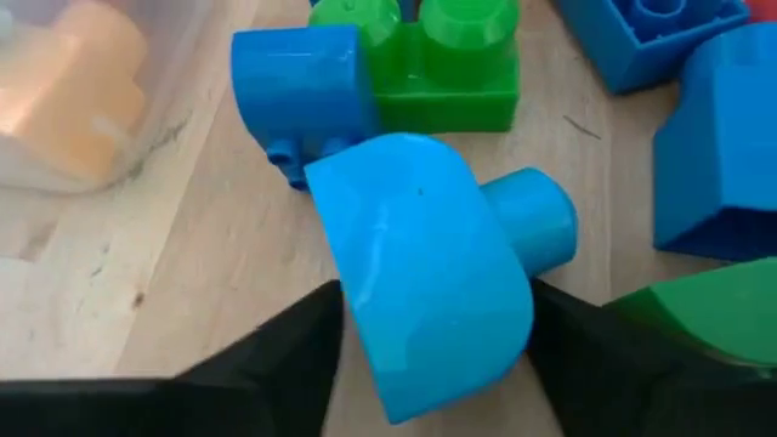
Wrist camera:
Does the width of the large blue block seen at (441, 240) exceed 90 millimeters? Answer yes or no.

No.

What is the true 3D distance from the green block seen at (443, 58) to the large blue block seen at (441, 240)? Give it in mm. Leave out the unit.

57

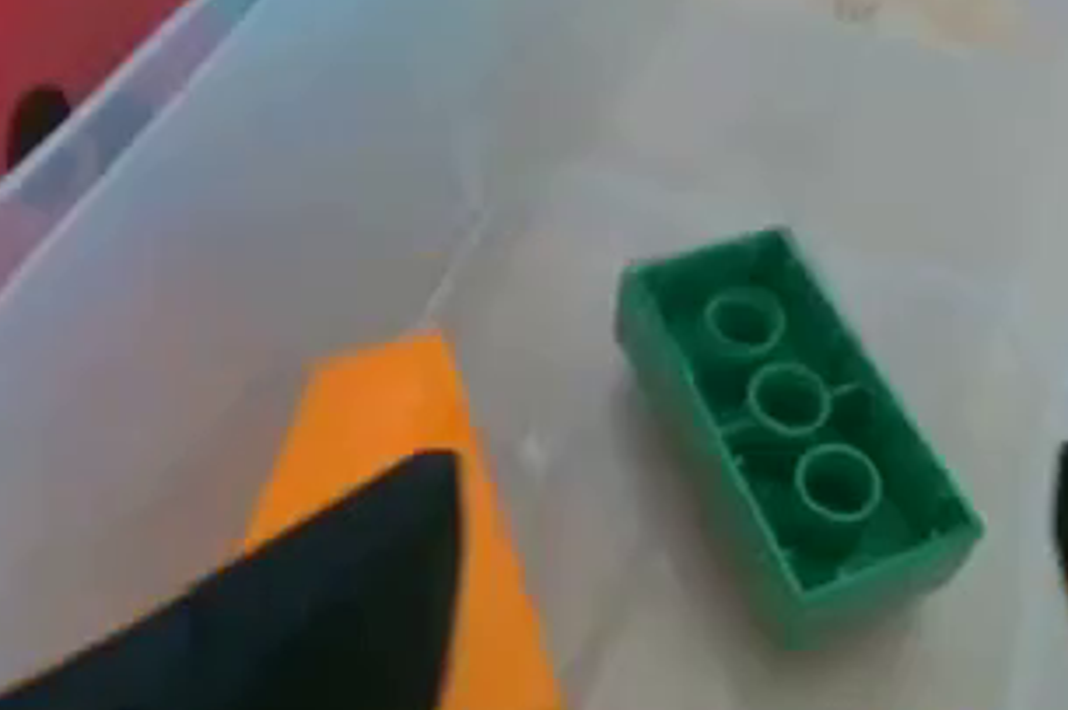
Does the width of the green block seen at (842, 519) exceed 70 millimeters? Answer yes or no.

No.

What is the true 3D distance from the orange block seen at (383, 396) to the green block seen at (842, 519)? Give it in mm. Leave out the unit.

69

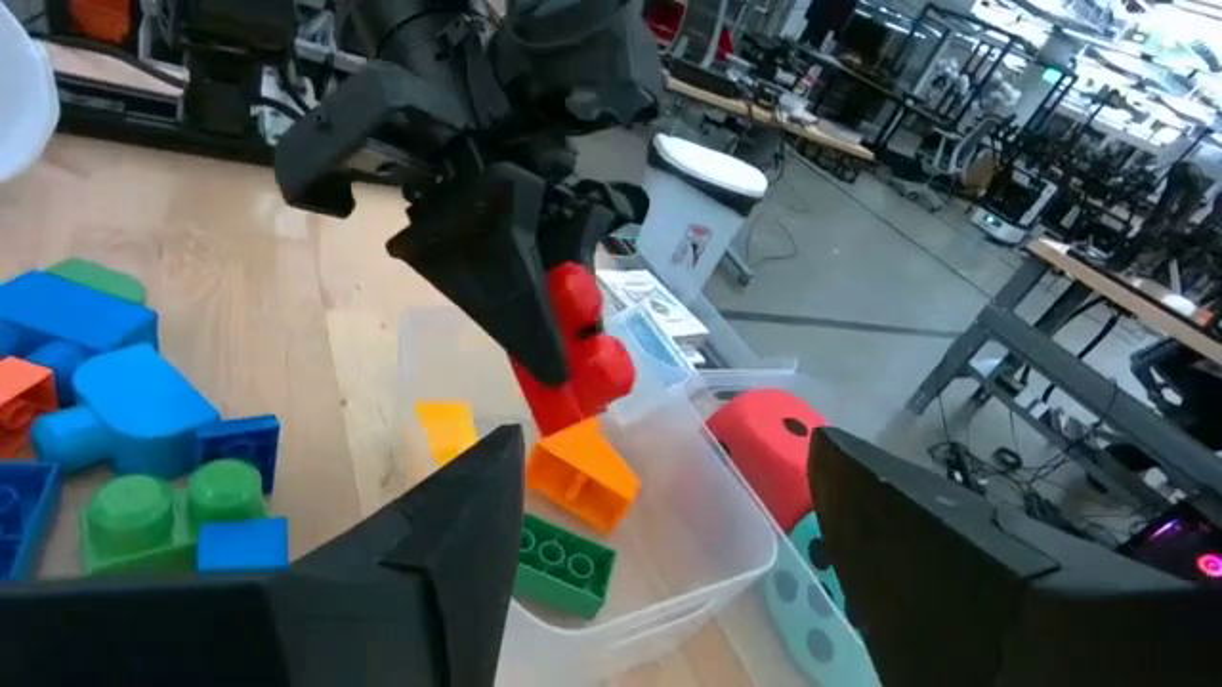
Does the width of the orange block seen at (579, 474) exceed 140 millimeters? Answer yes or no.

No.

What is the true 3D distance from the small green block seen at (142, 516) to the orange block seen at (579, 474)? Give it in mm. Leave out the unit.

196

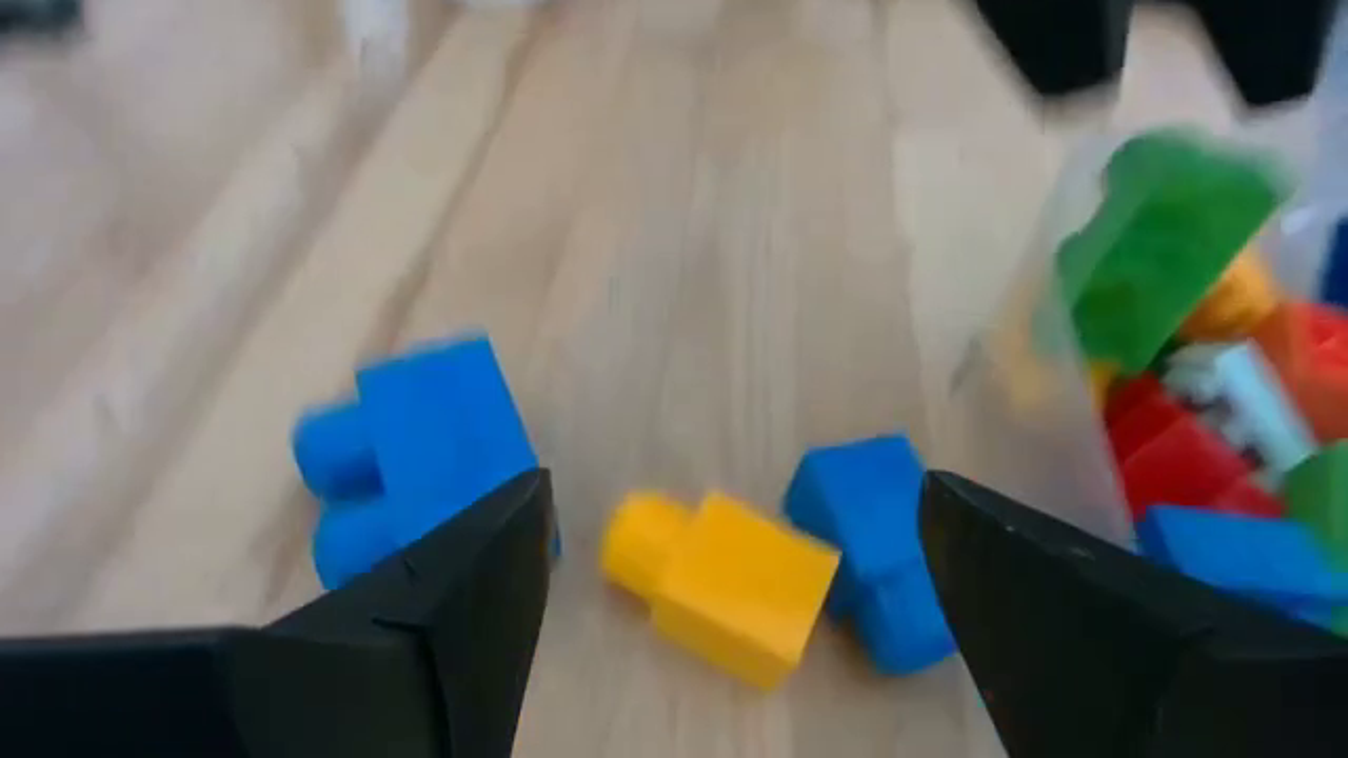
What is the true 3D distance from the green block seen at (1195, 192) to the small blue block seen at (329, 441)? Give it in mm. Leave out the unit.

230

